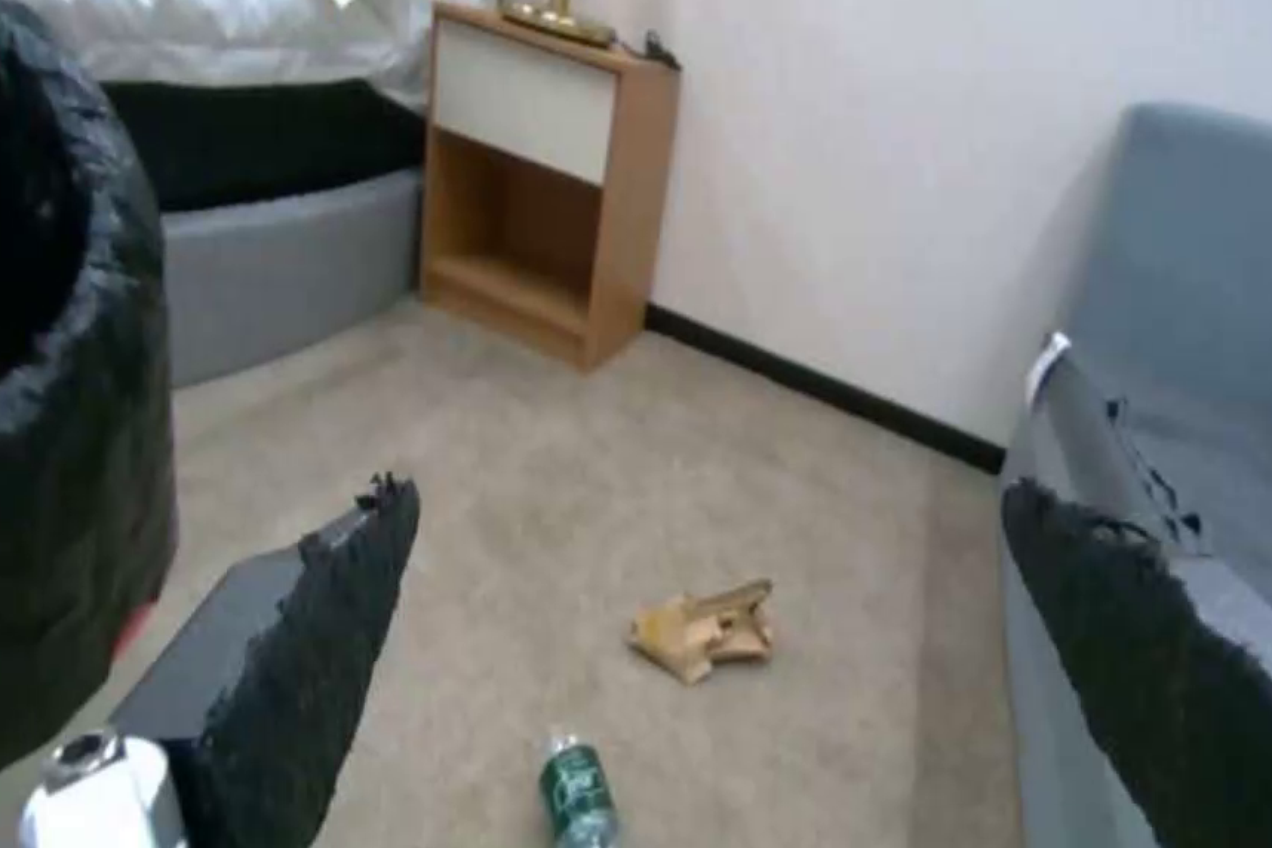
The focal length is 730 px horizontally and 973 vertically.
### From this photo, how wide is the nightstand (metres)?
0.50

### Please report the distance between the lens and the nightstand. Give it in metres.
1.67

